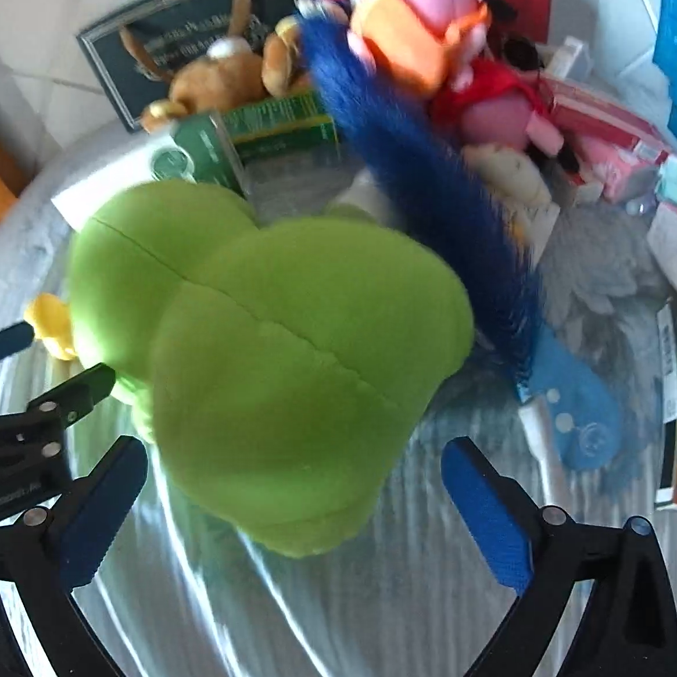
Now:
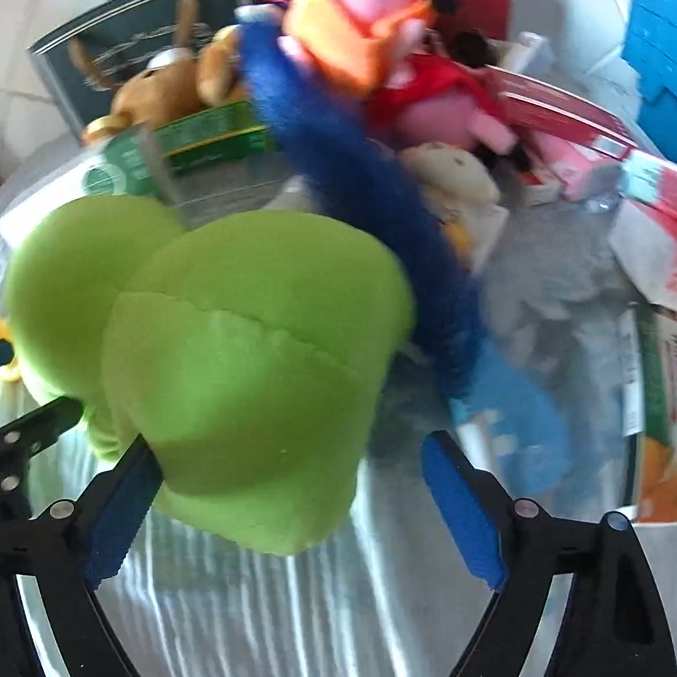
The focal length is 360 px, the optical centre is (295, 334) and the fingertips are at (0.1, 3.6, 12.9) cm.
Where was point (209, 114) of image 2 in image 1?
[274, 105]
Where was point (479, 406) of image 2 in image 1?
[536, 389]
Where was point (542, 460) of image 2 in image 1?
[595, 439]
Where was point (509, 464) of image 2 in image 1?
[567, 442]
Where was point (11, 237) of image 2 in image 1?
[68, 218]
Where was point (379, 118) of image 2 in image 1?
[443, 117]
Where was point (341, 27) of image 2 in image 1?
[411, 29]
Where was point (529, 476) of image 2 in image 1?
[584, 453]
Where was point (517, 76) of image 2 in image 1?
[565, 83]
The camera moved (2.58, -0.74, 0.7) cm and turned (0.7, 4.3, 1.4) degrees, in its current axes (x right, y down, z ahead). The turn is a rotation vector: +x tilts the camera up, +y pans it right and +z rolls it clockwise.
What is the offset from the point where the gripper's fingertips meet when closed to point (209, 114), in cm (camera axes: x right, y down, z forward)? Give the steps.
Same point in image 1: (274, 105)
Lens distortion: too large to triangulate
Estimated depth ≈ 22.7 cm
Right of the camera ≈ -6.4 cm
Down from the camera ≈ -16.4 cm
From the fingertips = (right, down, depth) − fingertips = (-6.4, -16.4, 22.7) − (0.1, 3.6, 12.9) = (-6.5, -20.0, 9.8) cm
Between the fingers? no
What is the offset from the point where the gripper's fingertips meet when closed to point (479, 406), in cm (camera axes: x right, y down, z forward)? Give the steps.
Same point in image 1: (536, 389)
Lens distortion: too large to triangulate
Estimated depth ≈ 13.8 cm
Right of the camera ≈ 7.9 cm
Down from the camera ≈ 3.1 cm
From the fingertips = (right, down, depth) − fingertips = (7.9, 3.1, 13.8) − (0.1, 3.6, 12.9) = (7.8, -0.5, 0.9) cm
Between the fingers? no
